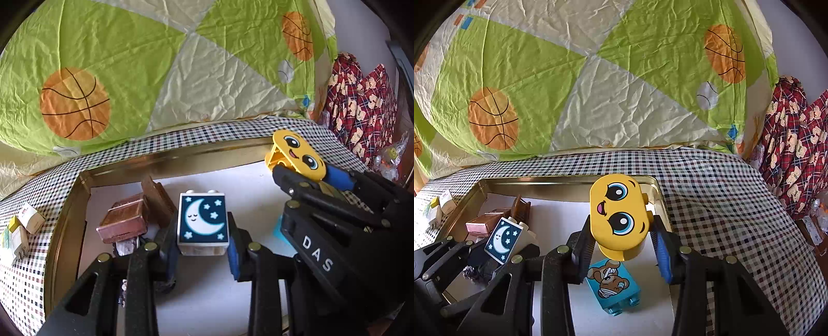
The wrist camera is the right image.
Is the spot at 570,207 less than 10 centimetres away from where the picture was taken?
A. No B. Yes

A. No

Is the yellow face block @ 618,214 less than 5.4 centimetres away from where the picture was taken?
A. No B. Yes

A. No

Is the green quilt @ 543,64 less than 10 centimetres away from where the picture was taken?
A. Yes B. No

B. No

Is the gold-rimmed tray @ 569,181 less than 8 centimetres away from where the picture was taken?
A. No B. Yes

A. No

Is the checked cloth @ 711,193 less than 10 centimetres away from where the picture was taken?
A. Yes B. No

B. No

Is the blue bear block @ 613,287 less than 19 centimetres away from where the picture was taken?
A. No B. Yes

B. Yes

